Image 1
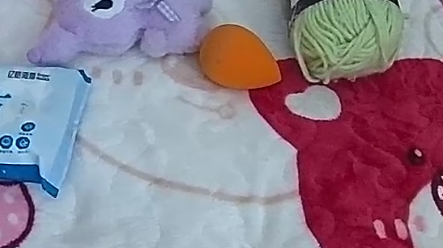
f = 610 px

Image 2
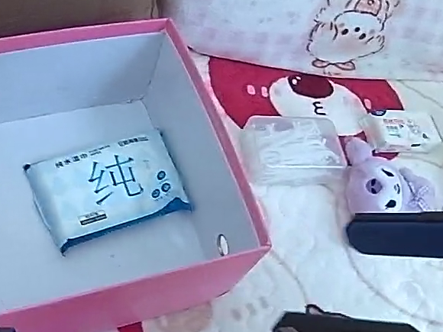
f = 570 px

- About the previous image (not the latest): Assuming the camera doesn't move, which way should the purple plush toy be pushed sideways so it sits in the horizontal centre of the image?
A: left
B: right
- B
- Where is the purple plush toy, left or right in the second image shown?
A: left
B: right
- B
